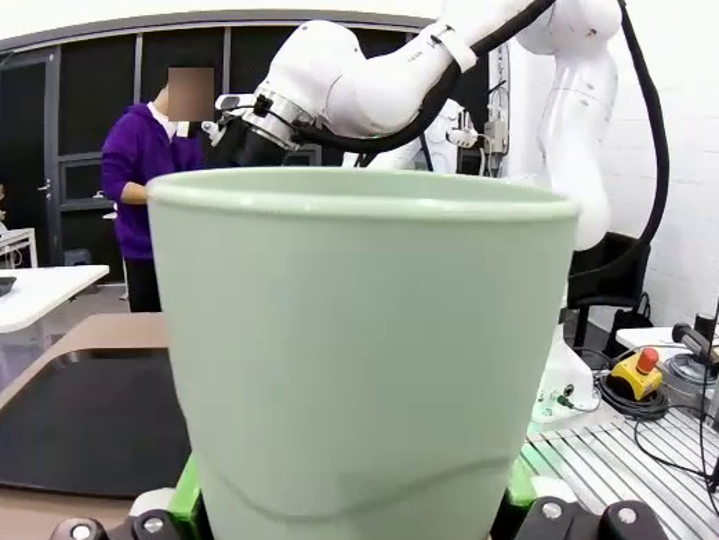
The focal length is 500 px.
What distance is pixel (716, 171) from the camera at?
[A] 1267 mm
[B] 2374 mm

B

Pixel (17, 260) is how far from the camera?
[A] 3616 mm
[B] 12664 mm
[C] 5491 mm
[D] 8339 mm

A

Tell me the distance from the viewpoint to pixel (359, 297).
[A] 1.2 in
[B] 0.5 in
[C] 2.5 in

C

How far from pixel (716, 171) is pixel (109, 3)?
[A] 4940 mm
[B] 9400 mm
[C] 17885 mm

A

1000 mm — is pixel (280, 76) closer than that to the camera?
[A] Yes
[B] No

A

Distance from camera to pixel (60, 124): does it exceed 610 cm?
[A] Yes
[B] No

B

